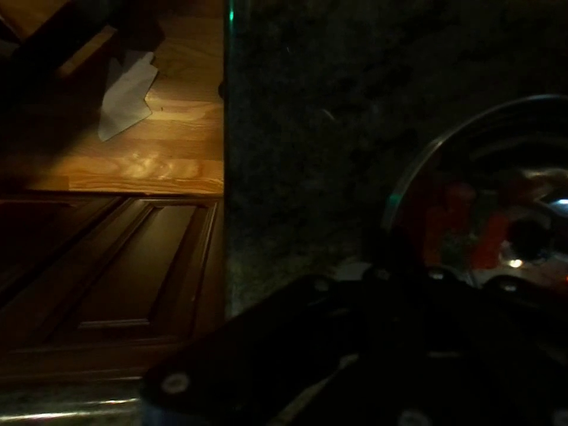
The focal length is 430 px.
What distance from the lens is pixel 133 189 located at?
121.1cm

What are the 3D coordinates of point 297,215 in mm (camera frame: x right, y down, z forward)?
(10, 2, 310)

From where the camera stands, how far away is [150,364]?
386mm

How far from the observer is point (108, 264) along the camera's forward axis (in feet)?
2.136

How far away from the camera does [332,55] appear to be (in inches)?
11.21

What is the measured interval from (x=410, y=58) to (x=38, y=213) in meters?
0.870

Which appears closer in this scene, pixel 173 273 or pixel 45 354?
pixel 45 354

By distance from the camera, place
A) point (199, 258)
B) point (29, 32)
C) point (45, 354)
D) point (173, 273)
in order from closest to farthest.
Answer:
point (45, 354) → point (173, 273) → point (199, 258) → point (29, 32)

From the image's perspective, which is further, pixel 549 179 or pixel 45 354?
pixel 45 354

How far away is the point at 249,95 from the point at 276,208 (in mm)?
79

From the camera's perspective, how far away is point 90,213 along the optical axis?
0.933 metres

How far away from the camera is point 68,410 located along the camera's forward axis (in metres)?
0.330

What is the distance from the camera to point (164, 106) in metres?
1.169

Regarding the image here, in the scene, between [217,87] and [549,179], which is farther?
[217,87]

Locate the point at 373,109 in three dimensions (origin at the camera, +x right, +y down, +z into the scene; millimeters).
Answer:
(62, -72, 296)

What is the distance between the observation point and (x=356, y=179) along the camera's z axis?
30.8 cm

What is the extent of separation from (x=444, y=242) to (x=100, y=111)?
113.2cm

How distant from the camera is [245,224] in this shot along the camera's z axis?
30.8 cm

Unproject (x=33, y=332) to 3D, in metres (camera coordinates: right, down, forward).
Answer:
(-0.254, 0.122, 0.453)

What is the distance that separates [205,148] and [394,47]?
37.99 inches

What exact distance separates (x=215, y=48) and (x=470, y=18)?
3.148 ft

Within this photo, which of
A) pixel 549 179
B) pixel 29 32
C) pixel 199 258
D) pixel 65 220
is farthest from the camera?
pixel 29 32

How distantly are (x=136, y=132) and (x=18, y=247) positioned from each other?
541 millimetres
